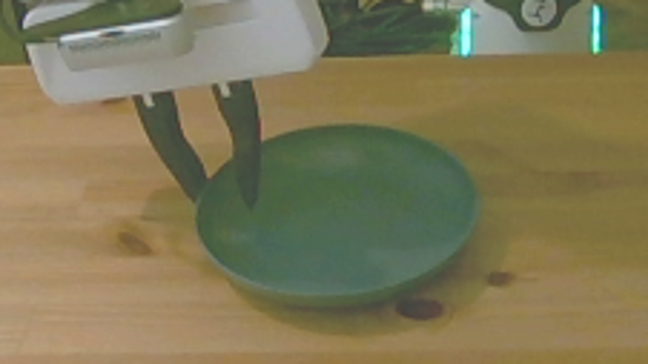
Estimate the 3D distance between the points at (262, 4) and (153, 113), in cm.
12.3
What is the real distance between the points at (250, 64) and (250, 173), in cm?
8.6
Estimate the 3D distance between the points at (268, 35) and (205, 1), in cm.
4.5
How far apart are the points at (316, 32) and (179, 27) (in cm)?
8.8
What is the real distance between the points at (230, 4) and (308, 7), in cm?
4.8
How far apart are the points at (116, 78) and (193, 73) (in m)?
0.056
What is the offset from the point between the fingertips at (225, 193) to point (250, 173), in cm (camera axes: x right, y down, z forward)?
2.1, -1.5, -2.7
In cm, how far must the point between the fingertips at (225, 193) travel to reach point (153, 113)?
7.8
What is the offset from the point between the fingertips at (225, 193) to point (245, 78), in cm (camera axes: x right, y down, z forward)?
2.0, -7.8, -5.7
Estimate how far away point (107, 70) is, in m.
0.744
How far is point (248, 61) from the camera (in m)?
0.716
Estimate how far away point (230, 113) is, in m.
0.746
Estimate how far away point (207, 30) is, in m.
0.712
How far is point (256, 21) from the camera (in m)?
0.701
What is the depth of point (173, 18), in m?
0.717
